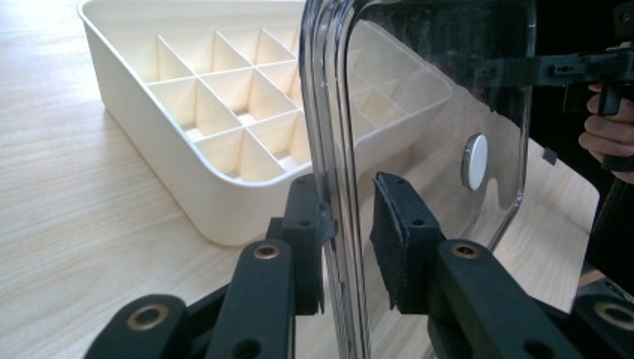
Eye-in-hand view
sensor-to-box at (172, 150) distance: 19.3 centimetres
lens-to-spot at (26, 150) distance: 22.2 centimetres
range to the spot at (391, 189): 9.8 centimetres
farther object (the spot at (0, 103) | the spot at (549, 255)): the spot at (549, 255)
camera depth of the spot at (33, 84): 26.0 centimetres
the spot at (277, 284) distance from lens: 6.2 centimetres
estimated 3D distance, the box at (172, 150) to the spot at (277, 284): 15.7 centimetres
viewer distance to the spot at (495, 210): 32.3 centimetres
